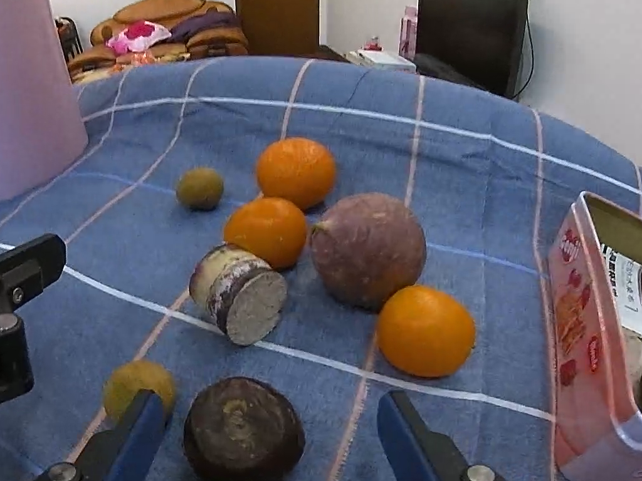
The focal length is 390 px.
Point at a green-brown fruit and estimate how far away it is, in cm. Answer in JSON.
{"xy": [200, 188], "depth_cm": 21.8}
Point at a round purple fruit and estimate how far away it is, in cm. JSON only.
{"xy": [367, 250], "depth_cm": 14.3}
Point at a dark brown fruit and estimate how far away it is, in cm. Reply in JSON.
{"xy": [244, 434], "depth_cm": 11.1}
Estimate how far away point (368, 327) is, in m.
0.163
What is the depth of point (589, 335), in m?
0.116
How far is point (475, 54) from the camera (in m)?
1.173
